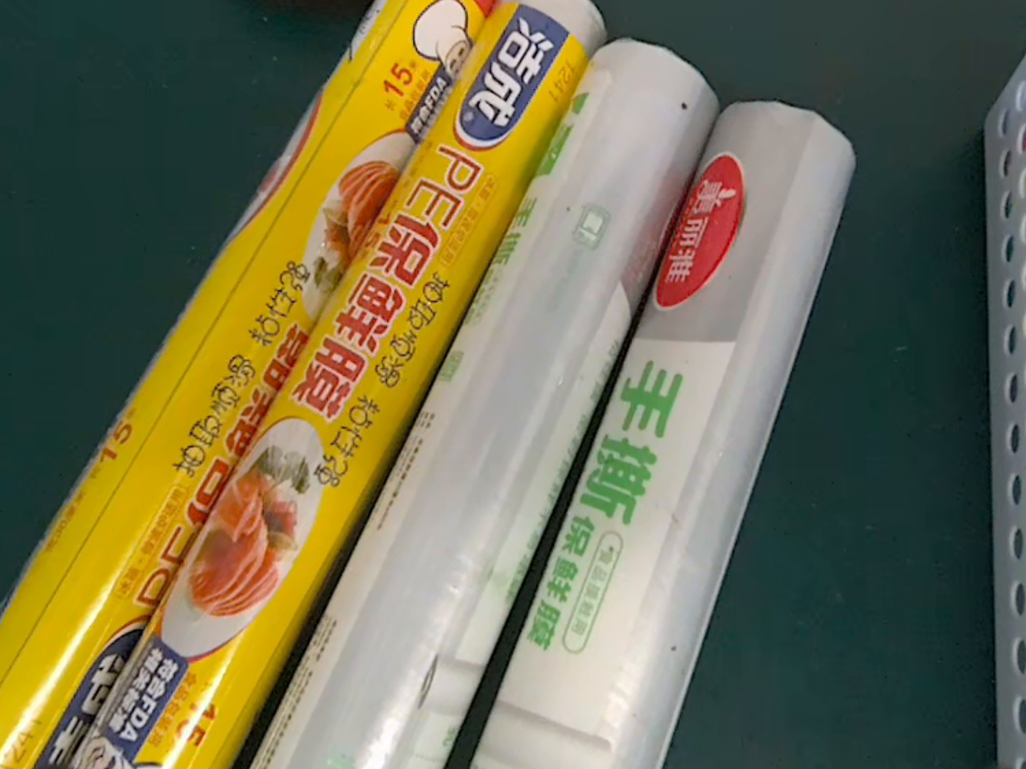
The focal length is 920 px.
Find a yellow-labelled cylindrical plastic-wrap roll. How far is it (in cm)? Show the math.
Location: (99, 576)
Opposite edges: (145, 373), (249, 437)
Size in pixels = √((249 - 145)² + (437 - 373)²) = 122 px
Real size ≈ 3.6 cm
Depth = focal length × real size / size in pixels = 920 × 3.6 / 122 = 27.1 cm
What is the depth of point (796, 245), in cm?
27.6
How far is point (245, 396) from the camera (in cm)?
28.5
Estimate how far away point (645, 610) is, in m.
0.244
